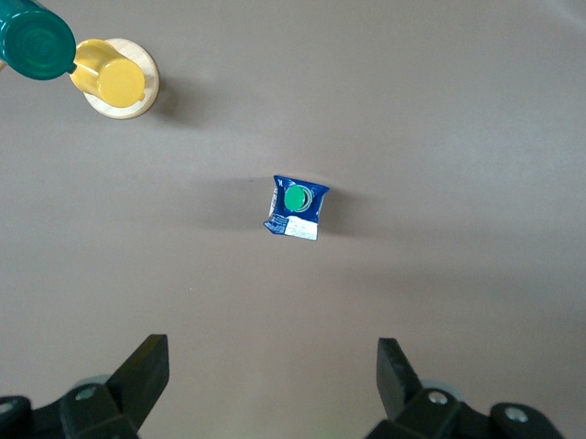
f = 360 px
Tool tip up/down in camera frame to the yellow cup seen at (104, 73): up
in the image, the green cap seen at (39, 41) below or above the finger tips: above
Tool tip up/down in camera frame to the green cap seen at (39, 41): up
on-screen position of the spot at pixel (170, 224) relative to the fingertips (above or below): above
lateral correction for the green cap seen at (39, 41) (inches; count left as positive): 9.2
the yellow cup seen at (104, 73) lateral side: left
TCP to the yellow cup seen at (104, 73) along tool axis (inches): 12.0
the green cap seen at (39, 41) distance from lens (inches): 13.2
